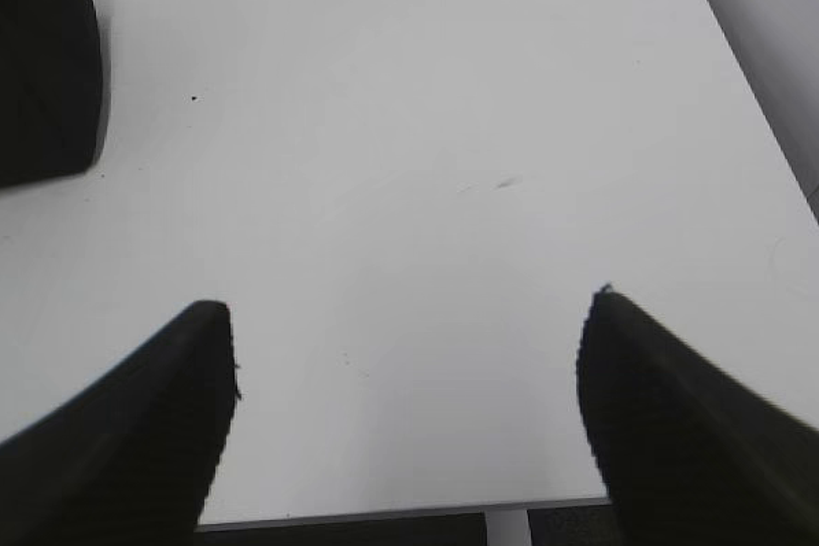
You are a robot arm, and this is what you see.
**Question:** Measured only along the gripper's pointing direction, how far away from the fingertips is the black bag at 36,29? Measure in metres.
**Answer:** ~0.268 m

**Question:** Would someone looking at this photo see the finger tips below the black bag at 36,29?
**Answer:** yes

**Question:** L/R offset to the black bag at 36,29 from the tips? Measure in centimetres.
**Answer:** 19.0 cm to the left

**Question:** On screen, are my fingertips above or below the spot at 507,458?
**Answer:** above

